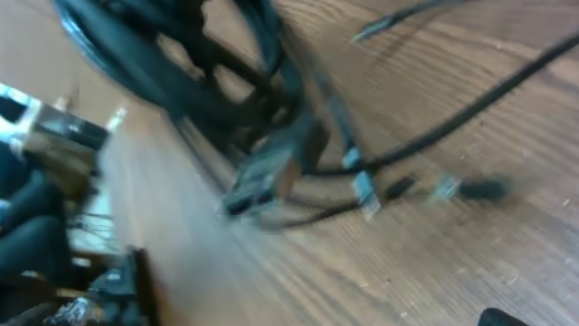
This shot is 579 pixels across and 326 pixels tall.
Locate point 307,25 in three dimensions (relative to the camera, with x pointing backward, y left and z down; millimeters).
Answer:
(-423, -18, -139)

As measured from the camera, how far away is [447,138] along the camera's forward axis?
25.3 centimetres

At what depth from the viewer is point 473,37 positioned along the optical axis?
26.7cm

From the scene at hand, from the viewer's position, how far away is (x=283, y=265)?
317 mm

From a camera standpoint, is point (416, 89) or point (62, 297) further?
point (62, 297)

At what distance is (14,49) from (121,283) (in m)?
0.517

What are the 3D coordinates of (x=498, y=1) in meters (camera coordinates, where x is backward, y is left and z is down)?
(-0.263, -0.131, -0.101)

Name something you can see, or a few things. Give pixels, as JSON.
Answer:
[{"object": "knot", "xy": [218, 66]}]

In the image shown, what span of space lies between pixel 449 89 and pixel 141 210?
1.482ft

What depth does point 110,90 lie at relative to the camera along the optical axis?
0.834 m

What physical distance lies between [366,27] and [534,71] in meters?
0.155

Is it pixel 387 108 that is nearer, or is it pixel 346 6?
pixel 387 108

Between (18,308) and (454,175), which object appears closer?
(454,175)

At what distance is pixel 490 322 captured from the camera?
0.091m

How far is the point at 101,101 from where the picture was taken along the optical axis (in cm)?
83.7

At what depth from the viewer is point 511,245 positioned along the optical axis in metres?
0.203

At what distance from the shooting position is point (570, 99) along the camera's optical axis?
20.9 centimetres

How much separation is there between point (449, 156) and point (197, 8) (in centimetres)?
17.6
